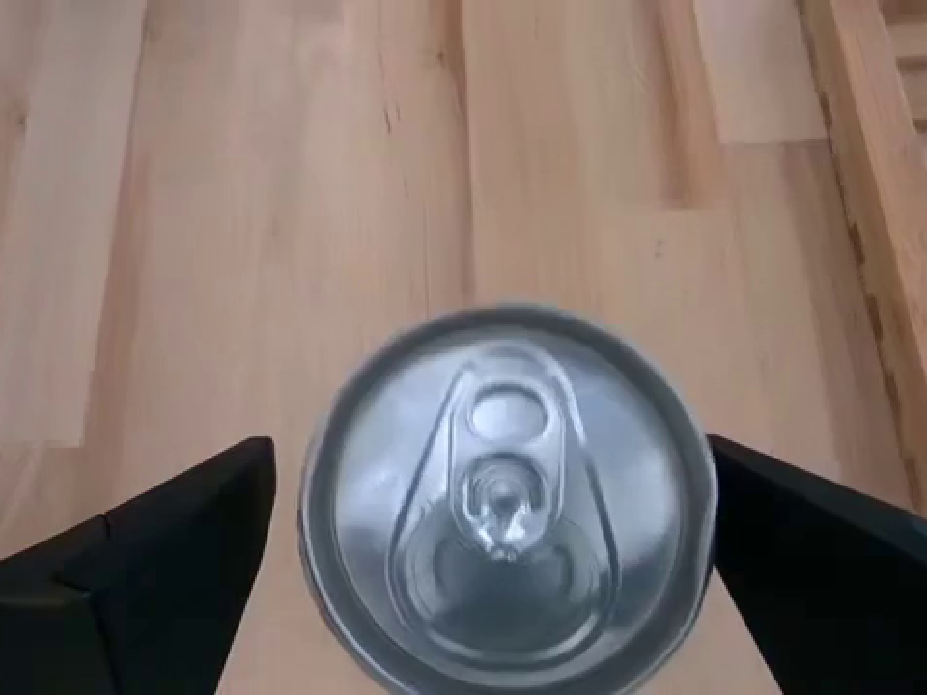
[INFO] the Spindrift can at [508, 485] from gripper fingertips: 21 mm
